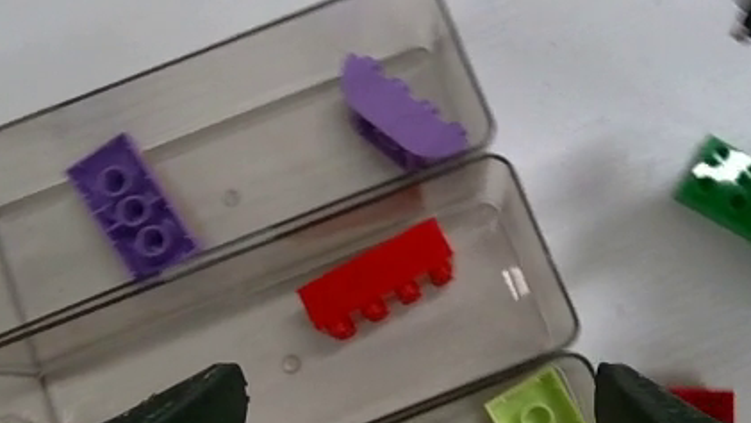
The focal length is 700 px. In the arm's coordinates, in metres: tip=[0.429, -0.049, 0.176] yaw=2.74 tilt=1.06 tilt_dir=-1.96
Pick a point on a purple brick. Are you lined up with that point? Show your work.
Purple brick: at (113, 181)
Spot straight below the gripper: (435, 396)
Error right in the image: about -0.142 m
Error up in the image: about 0.096 m
Image right, in the arm's axes = (cos(yaw), sin(yaw)) = (cos(2.74), sin(2.74)) = (-0.920, 0.391)
Image up, in the arm's axes = (-sin(yaw), cos(yaw)) = (-0.391, -0.920)
Move = error right * image right + error up * image up = -0.142 * (-0.920, 0.391) + 0.096 * (-0.391, -0.920) = (0.093, -0.144) m
Target = tip + move = (0.429, -0.049) + (0.093, -0.144) = (0.522, -0.193) m
Length of the move = sqrt(0.093^2 + (-0.144)^2) = 0.171 m
Lined up (within 0.02 m)? 0.171 >= 0.02, so no
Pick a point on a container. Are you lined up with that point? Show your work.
Container: at (245, 132)
Spot straight below the gripper: (435, 396)
Error right in the image: about -0.090 m
Error up in the image: about 0.124 m
Image right, in the arm's axes = (cos(yaw), sin(yaw)) = (cos(2.74), sin(2.74)) = (-0.920, 0.391)
Image up, in the arm's axes = (-sin(yaw), cos(yaw)) = (-0.391, -0.920)
Move = error right * image right + error up * image up = -0.090 * (-0.920, 0.391) + 0.124 * (-0.391, -0.920) = (0.034, -0.149) m
Target = tip + move = (0.429, -0.049) + (0.034, -0.149) = (0.463, -0.198) m
Length of the move = sqrt(0.034^2 + (-0.149)^2) = 0.153 m
Lined up (within 0.02 m)? 0.153 >= 0.02, so no
